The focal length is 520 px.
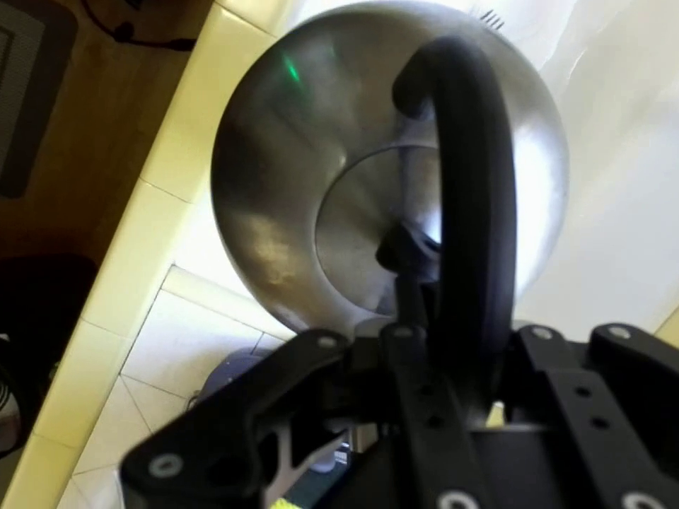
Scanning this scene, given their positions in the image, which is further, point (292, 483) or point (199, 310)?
point (199, 310)

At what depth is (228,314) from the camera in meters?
0.507

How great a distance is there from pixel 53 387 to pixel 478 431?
0.534 meters

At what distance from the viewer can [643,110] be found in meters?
0.624

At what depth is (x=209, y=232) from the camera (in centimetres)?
48.7

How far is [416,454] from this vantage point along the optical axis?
8.0 centimetres

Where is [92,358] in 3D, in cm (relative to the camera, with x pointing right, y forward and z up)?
(-24.4, 50.6, -10.2)

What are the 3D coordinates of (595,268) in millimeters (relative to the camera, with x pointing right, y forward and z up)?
(309, 638, -17)

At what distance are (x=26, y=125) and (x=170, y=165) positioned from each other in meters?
1.064

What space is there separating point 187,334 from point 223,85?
0.242 m

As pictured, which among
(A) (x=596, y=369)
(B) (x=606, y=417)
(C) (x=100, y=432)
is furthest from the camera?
(C) (x=100, y=432)

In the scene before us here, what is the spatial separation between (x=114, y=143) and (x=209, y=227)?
0.975 m

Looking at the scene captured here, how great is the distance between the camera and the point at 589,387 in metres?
0.100

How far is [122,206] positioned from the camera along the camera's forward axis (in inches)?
54.27

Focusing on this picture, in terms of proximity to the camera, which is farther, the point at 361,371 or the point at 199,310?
the point at 199,310

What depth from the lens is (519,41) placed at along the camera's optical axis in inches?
23.09

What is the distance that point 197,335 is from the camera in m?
0.510
